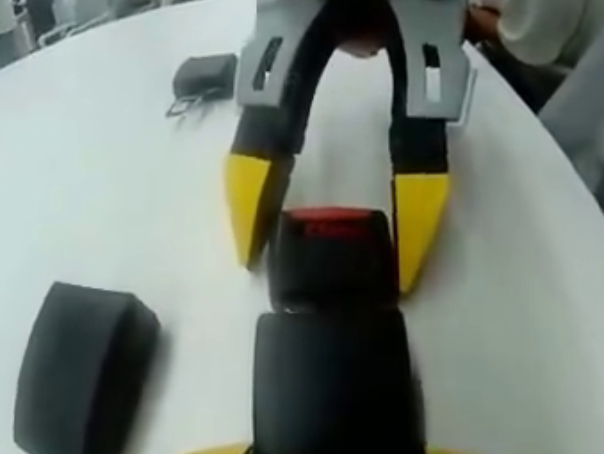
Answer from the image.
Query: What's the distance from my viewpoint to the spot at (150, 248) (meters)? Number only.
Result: 0.186
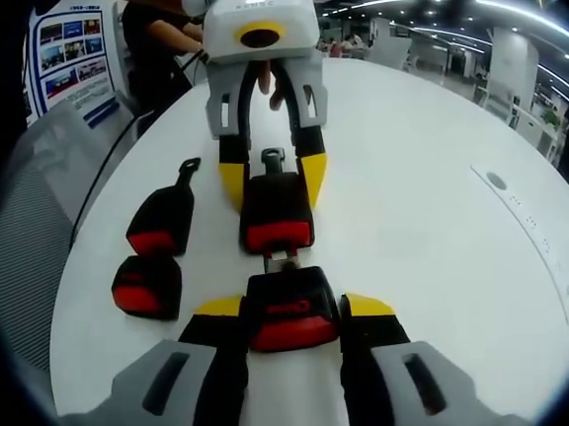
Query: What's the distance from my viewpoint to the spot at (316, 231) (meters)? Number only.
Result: 0.173
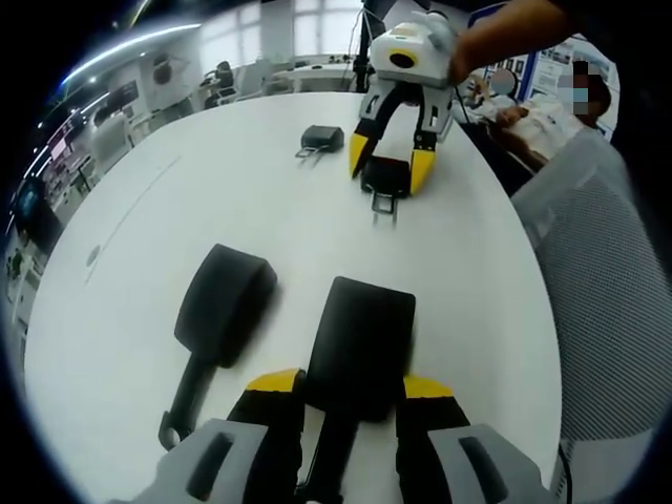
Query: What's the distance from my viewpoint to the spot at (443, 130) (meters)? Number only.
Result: 0.178
